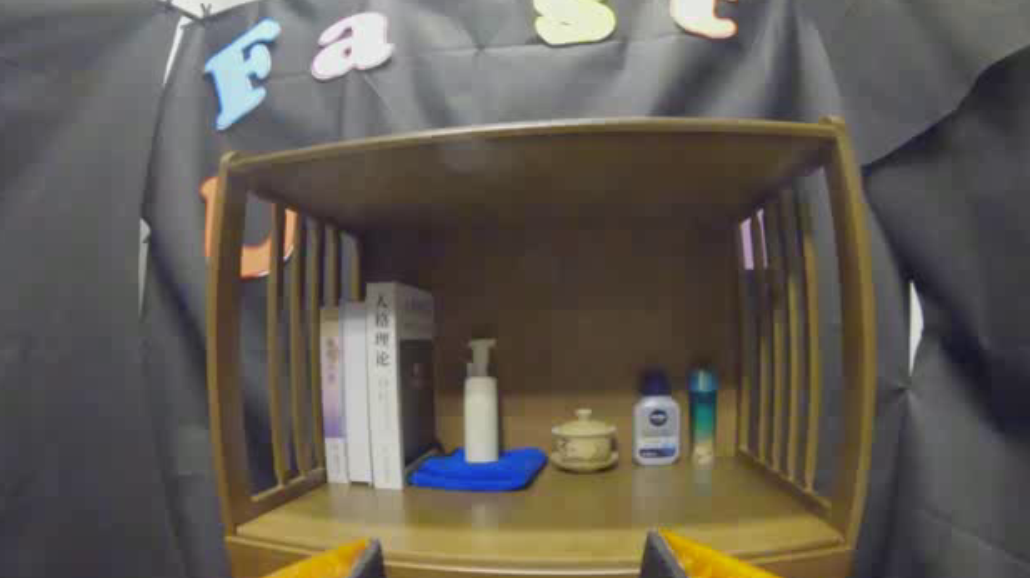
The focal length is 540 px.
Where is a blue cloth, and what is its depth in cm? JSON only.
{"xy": [502, 475], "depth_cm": 58.2}
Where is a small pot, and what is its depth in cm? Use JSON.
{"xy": [584, 450], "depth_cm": 63.0}
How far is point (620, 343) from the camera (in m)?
0.699
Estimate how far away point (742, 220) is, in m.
0.649
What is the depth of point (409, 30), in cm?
109.5
